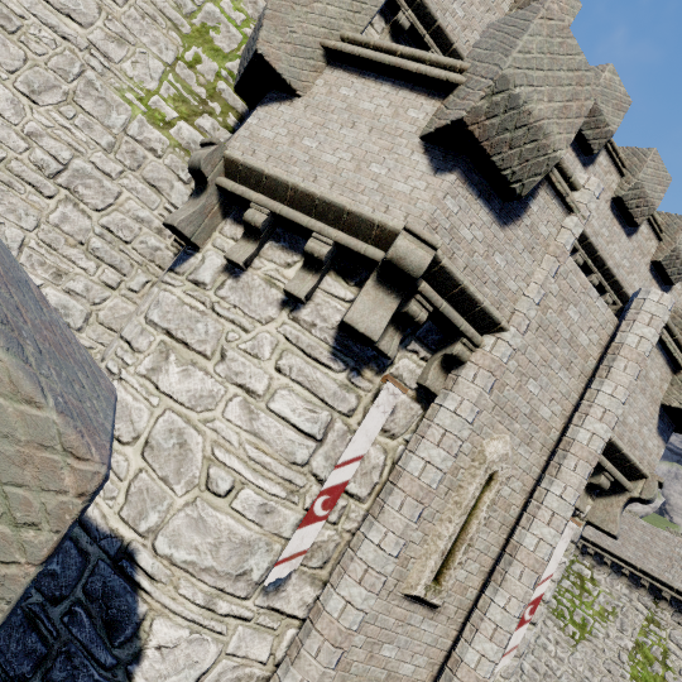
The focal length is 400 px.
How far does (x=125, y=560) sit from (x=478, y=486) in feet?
16.2

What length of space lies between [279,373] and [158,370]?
5.70 ft

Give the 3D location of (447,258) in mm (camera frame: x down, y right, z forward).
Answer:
(-1043, 1324, 5107)

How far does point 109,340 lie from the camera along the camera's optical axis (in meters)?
6.82

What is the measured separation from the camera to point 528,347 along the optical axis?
6719 mm

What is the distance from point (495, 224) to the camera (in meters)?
5.41

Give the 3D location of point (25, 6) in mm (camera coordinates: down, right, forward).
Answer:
(-4998, -4720, 5663)

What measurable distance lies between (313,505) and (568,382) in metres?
5.11

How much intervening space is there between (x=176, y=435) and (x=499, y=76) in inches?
224

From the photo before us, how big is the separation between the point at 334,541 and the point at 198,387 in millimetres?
2726

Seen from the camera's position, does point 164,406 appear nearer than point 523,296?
Yes

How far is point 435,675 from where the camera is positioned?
6697mm

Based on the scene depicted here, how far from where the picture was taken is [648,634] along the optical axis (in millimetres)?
23176

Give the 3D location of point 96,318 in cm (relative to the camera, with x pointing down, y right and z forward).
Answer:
(-38, -418, 668)

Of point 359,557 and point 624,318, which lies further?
point 624,318

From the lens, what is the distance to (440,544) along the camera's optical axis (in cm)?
618

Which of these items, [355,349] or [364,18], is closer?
[355,349]

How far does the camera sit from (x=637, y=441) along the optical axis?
787 cm

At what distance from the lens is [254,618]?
507 centimetres

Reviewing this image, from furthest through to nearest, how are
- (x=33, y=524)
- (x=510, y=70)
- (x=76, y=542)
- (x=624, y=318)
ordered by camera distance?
1. (x=624, y=318)
2. (x=76, y=542)
3. (x=510, y=70)
4. (x=33, y=524)

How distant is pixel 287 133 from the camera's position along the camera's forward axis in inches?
221

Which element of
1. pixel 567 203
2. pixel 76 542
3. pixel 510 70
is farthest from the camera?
pixel 567 203

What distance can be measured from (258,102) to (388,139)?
2.60 metres
